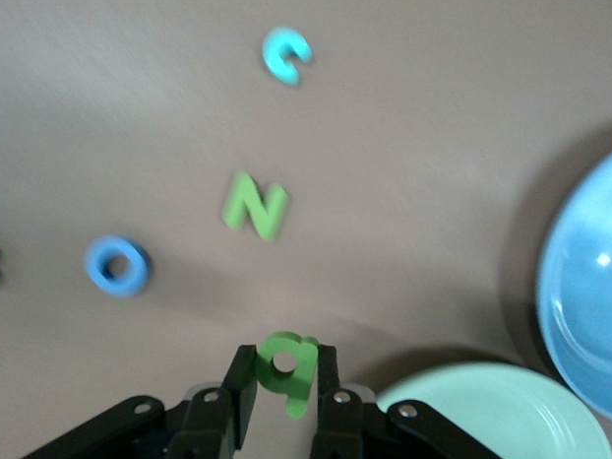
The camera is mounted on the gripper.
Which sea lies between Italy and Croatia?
The Adriatic Sea lies between Italy and Croatia.
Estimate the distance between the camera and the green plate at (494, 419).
Somewhere near 25.2 cm.
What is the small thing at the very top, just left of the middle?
It looks like a light blue toy letter C.
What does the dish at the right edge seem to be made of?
It seems to be made of smooth, shiny plastic, though it could be a glazed material.
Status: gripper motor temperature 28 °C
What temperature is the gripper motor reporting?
28 °C
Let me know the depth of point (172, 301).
23.5 cm, roughly.
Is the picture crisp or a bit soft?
It's a bit soft and blurry overall.
